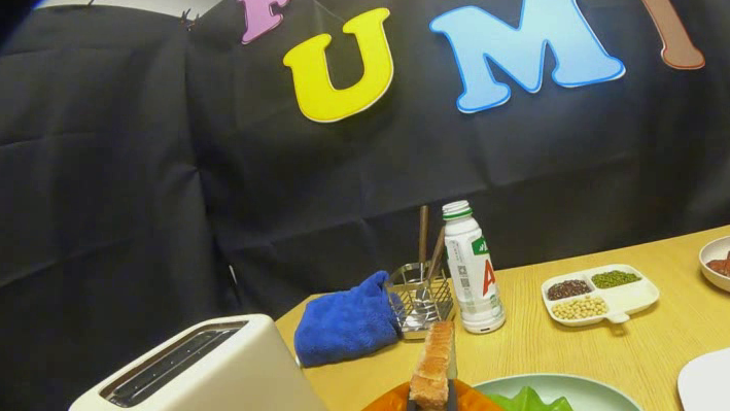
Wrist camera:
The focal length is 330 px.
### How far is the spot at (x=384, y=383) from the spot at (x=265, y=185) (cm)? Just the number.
65.9

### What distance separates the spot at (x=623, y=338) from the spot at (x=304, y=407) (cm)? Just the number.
36.0

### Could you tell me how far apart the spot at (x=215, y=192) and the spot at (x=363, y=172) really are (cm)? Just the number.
51.1

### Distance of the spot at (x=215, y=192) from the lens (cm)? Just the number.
95.2

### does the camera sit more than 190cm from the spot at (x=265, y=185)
no

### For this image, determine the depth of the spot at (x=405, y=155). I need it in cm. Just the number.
68.6

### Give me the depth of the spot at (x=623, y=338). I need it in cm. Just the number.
26.5

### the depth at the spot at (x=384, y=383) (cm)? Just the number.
35.8

